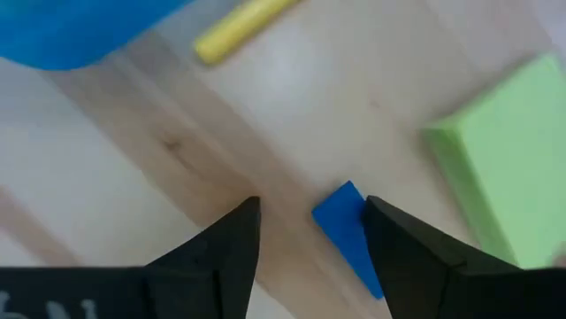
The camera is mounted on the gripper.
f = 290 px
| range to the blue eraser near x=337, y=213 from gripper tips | 10 mm |
